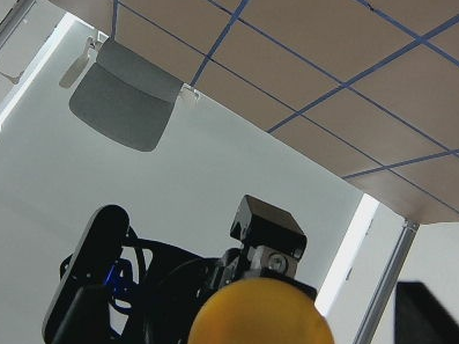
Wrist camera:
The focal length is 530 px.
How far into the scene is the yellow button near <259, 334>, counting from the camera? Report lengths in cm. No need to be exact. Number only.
16
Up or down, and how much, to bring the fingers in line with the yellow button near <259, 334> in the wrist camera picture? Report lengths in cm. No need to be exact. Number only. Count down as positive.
+1
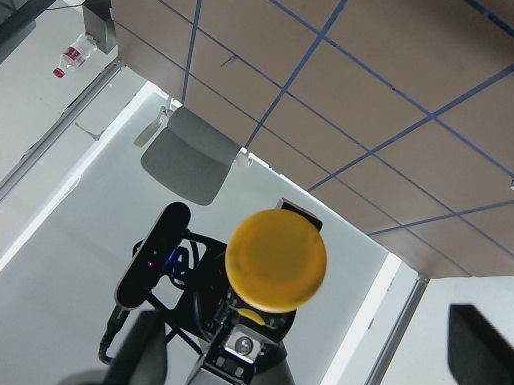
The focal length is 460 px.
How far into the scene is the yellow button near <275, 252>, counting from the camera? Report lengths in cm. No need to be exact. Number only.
18
